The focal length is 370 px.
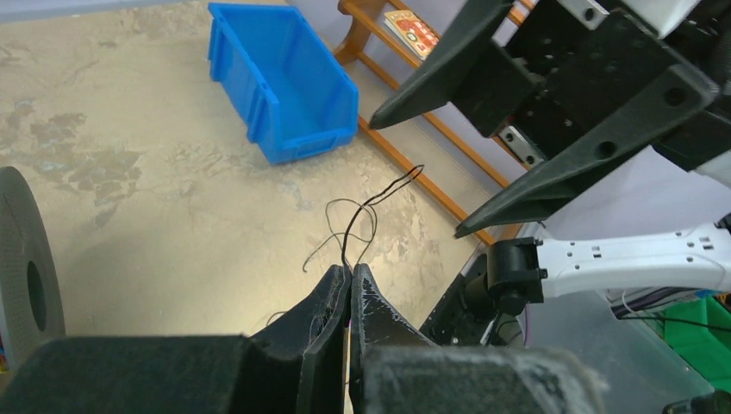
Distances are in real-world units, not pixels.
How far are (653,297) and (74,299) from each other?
89.2cm

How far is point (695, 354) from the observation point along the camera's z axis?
71.3 centimetres

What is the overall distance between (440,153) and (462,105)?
20.22 inches

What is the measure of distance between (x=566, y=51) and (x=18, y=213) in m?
0.38

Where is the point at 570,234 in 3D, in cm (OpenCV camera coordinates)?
(40.5, 4.8, 75.0)

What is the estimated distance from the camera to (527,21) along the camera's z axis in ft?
0.71

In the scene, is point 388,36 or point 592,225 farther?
point 592,225

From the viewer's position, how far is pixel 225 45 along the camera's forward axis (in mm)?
542

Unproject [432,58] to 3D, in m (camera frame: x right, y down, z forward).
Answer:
(0.034, -0.085, 0.205)

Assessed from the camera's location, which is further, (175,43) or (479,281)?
(175,43)

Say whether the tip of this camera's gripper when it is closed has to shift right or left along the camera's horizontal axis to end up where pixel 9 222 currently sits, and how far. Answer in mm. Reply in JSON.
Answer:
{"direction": "left", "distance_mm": 225}

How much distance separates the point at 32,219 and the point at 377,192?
0.45m

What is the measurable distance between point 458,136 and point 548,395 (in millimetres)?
788

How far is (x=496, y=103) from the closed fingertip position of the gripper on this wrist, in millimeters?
155

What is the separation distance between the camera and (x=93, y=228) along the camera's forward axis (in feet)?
1.36

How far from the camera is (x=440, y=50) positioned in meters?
0.20

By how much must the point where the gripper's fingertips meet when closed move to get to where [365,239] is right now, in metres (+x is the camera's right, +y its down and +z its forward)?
(-0.002, 0.019, 0.424)

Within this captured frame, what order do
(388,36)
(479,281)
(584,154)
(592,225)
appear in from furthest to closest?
(592,225) → (388,36) → (479,281) → (584,154)

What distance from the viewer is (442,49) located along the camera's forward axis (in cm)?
20.4

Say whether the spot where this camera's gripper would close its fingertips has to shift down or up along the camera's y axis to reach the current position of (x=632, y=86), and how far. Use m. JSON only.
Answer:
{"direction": "up", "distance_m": 0.087}

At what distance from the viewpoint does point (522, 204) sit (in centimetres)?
21.2

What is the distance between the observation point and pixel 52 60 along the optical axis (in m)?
0.50

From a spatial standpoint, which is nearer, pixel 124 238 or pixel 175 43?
pixel 124 238

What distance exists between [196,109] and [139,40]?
0.523 ft

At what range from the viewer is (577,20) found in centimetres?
19.7

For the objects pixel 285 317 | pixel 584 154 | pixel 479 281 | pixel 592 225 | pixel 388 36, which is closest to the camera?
pixel 285 317

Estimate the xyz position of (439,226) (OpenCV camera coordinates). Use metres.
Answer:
(0.120, 0.028, 0.656)
